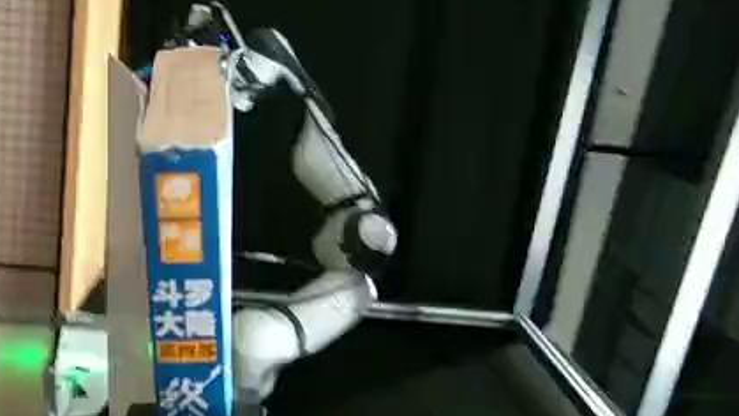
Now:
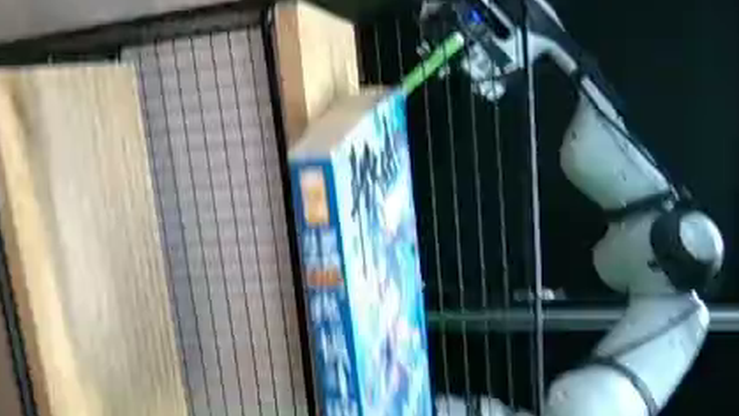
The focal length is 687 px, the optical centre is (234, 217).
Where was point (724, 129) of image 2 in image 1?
[383, 163]
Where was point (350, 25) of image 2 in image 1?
out of view
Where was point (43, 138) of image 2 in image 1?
out of view
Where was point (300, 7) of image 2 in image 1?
out of view
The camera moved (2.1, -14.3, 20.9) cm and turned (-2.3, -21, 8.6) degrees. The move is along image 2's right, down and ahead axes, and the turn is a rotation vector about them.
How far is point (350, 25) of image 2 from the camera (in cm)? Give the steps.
In image 1: out of view, so can't triangulate
Estimated depth ≈ 38.2 cm
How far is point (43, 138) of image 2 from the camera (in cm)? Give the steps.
In image 1: out of view, so can't triangulate
Estimated depth ≈ 34.5 cm
